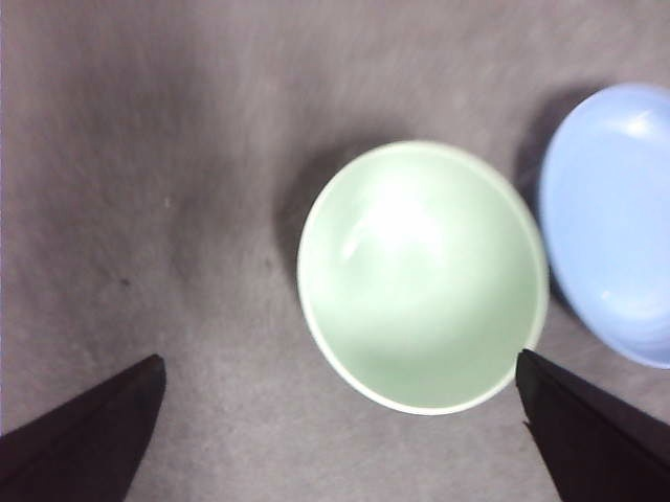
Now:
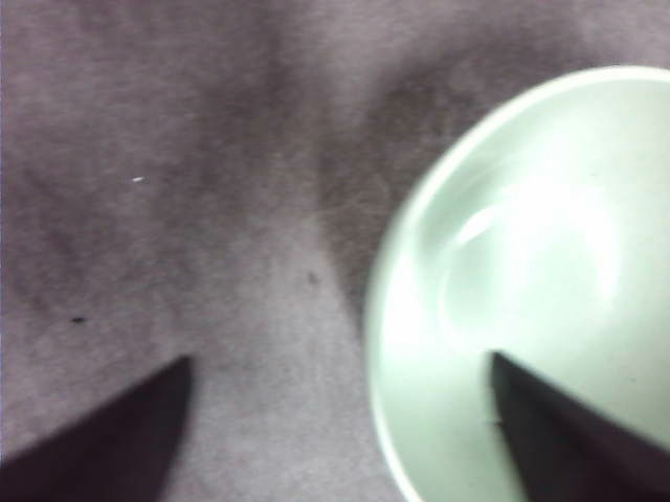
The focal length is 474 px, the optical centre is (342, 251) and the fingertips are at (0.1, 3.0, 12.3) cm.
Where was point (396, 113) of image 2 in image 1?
[314, 172]
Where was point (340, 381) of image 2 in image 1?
[286, 328]
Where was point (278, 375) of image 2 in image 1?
[247, 323]
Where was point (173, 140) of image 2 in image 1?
[188, 182]
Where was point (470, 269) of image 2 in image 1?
[359, 257]
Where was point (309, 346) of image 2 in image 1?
[266, 305]
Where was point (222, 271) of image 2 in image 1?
[214, 256]
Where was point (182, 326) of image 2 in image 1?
[189, 289]
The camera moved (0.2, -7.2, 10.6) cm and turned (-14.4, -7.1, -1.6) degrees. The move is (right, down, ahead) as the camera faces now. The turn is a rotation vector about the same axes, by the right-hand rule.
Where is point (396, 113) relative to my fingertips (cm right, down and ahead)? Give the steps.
Match in image 1: (314, 172)
Lens distortion: small
Corrected for the turn = (314, 172) rotated by (14.4, 7.1, 1.6) degrees = (377, 41)
Disparity in y = 41 - 113 = -72 px
Pixels from centre = 41 - 251 = -210 px
Depth = (focal length × move down - pixels from centre × move ahead) / disparity = (474 × (-7.2) - (-210) × 10.6) / (-72) = (-3412.8 - (-2226)) / (-72) = -1186.8 / (-72) = 16.5 cm
Right of the camera = (x - centre x) × depth / focal length = (396 - 342) × 16.5 / 474 = 1.9 cm
Down from the camera = (y - centre y) × depth / focal length = (113 - 251) × 16.5 / 474 = -4.8 cm
Offset = (right, down, depth) - fingertips = (1.9, -4.8, 16.5) - (0.1, 3.0, 12.3) = (1.8, -7.8, 4.2) cm
Is that point where the fingertips would close? no
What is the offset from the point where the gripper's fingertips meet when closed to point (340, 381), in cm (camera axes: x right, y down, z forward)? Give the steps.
Match in image 1: (286, 328)
Lens distortion: small
Corrected for the turn = (286, 328) rotated by (14.4, 7.1, 1.6) degrees = (345, 207)
Disparity in y = 207 - 381 = -174 px
Pixels from centre = 207 - 251 = -44 px
Depth = (focal length × move down - pixels from centre × move ahead) / disparity = (474 × (-7.2) - (-44) × 10.6) / (-174) = (-3412.8 - (-466.4)) / (-174) = -2946.4 / (-174) = 16.9 cm
Right of the camera = (x - centre x) × depth / focal length = (340 - 342) × 16.9 / 474 = -0.1 cm
Down from the camera = (y - centre y) × depth / focal length = (381 - 251) × 16.9 / 474 = 4.6 cm
Offset = (right, down, depth) - fingertips = (-0.1, 4.6, 16.9) - (0.1, 3.0, 12.3) = (-0.2, 1.6, 4.6) cm
Is that point where the fingertips would close? no
